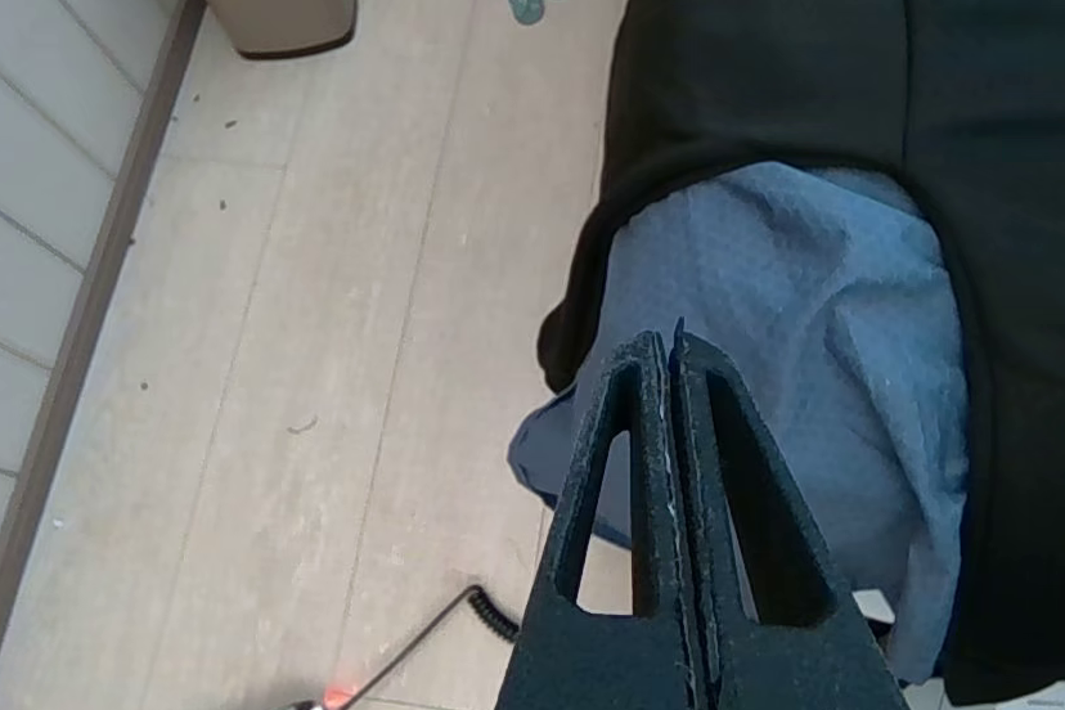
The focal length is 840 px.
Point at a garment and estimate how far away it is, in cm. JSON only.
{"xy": [781, 257], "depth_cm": 37.3}
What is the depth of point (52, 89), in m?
0.928
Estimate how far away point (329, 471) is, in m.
0.951
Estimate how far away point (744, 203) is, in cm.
39.0
